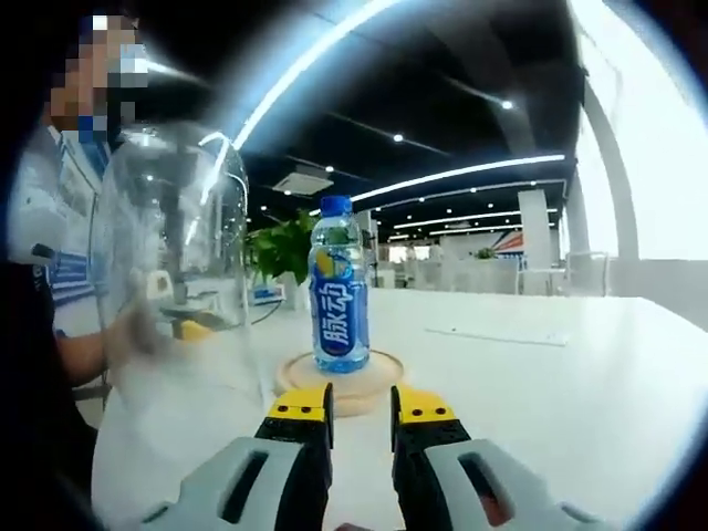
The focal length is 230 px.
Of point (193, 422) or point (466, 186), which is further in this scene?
point (466, 186)

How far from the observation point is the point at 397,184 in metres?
4.190

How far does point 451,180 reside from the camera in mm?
4200

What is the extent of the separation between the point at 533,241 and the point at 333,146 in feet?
15.091

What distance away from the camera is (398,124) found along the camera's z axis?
8.915ft

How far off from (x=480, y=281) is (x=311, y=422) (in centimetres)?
118.6

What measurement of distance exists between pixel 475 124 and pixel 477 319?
10.435 feet

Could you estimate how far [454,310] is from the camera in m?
0.681

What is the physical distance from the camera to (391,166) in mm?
3775

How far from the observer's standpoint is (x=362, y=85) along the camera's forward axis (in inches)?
79.46

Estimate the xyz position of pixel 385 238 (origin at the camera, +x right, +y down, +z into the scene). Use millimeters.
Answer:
(494, -751, 5204)

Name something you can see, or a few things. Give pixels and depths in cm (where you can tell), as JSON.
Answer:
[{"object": "bottle", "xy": [339, 288], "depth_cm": 25.0}, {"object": "dome", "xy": [166, 254]}]

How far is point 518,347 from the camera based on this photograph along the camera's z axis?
31.8 centimetres

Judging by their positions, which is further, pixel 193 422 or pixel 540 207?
pixel 540 207

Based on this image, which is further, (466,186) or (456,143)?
(466,186)

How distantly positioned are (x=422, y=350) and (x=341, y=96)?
286.4 cm

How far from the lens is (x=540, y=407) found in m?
0.153

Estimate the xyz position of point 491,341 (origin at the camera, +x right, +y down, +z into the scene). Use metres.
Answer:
(0.235, 0.127, 0.372)
